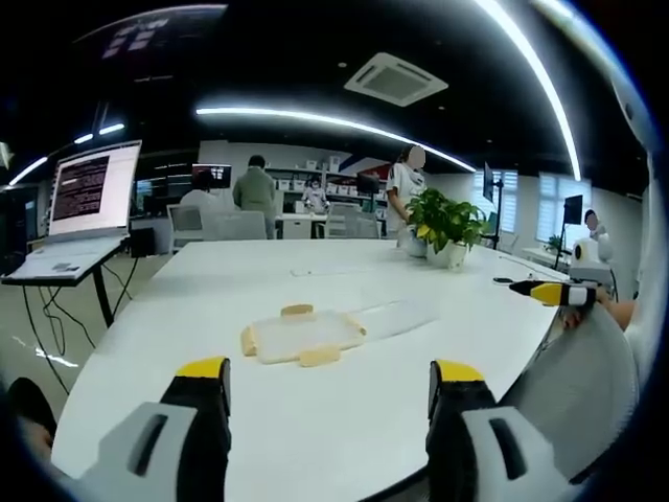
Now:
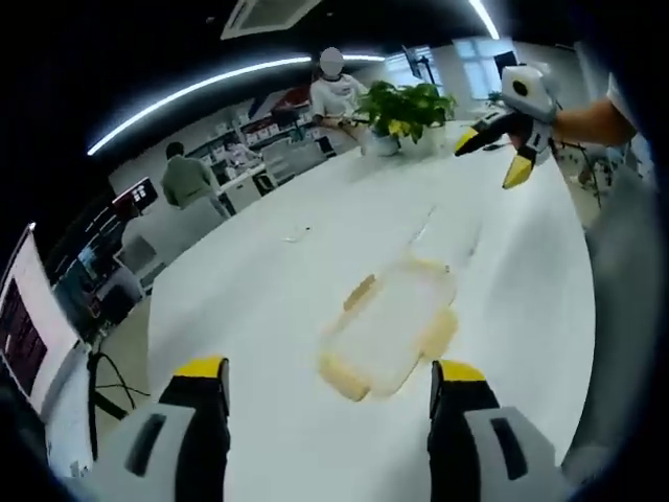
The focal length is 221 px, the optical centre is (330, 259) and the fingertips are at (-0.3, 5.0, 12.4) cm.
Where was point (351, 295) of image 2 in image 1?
[288, 307]
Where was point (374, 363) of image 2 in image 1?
[271, 346]
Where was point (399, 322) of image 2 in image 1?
[304, 338]
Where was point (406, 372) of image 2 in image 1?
[282, 360]
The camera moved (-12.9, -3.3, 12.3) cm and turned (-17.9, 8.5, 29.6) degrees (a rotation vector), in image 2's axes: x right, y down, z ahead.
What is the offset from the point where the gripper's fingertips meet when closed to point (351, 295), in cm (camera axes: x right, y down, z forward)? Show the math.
Match in image 1: (288, 307)
Lens distortion: small
With the camera's turn undone = (288, 307) rotated by (17.9, -8.5, -29.6) degrees = (268, 263)
Disparity in x = 268 - 351 = -83 px
Pixels from centre = 268 - 330 = -62 px
Depth = (focal length * move right - pixels from centre * move ahead) / disparity = (221 * (-12.9) - (-62) * 12.3) / (-83) = (-2850.9 - (-762.6)) / (-83) = -2088.3 / (-83) = 25.2 cm
Right of the camera = (x - centre x) * depth / focal length = (351 - 330) * 25.2 / 221 = 2.4 cm
Down from the camera = (y - centre y) * depth / focal length = (295 - 259) * 25.2 / 221 = 4.1 cm
Offset = (right, down, depth) - fingertips = (2.4, 4.1, 25.2) - (-0.3, 5.0, 12.4) = (2.7, -0.9, 12.8) cm
Between the fingers? no
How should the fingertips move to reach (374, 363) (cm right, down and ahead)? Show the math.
Match in image 1: (271, 346)
Lens distortion: small
With the camera's turn undone = (271, 346) rotated by (17.9, -8.5, -29.6) degrees = (275, 302)
Disparity in x = 275 - 374 = -99 px
Pixels from centre = 275 - 330 = -55 px
Depth = (focal length * move right - pixels from centre * move ahead) / disparity = (221 * (-12.9) - (-55) * 12.3) / (-99) = (-2850.9 - (-676.5)) / (-99) = -2174.4 / (-99) = 22.0 cm
Right of the camera ≈ 4.8 cm
Down from the camera ≈ 11.5 cm
Offset = (right, down, depth) - fingertips = (4.8, 11.5, 22.0) - (-0.3, 5.0, 12.4) = (5.1, 6.5, 9.6) cm
Between the fingers? no
